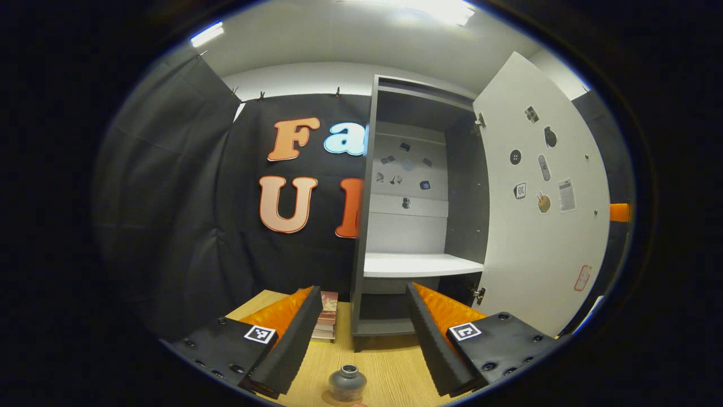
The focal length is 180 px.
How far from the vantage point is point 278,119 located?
86.8cm

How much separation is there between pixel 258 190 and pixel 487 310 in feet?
3.538

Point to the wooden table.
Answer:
(390,361)

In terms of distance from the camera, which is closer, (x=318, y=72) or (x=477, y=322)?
(x=477, y=322)

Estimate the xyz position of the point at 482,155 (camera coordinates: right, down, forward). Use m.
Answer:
(0.367, -0.181, 0.463)

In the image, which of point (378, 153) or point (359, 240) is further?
point (378, 153)

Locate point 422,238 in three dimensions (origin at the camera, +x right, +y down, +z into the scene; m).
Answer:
(0.224, 0.140, 0.683)

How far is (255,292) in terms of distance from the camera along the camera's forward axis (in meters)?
0.789

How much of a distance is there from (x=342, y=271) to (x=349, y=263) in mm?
55

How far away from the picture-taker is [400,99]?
48.9cm

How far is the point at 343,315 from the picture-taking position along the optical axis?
642mm

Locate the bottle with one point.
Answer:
[348,382]

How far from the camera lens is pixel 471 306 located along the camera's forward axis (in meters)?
0.397

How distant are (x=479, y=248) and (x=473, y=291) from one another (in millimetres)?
150

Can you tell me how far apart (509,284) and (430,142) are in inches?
27.24

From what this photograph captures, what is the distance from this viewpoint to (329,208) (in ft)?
2.718

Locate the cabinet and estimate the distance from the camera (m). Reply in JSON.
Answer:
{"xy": [418, 225], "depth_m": 0.683}

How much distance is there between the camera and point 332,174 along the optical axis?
852 mm

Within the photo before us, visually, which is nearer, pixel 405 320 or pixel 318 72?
pixel 405 320

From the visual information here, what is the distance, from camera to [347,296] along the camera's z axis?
790mm
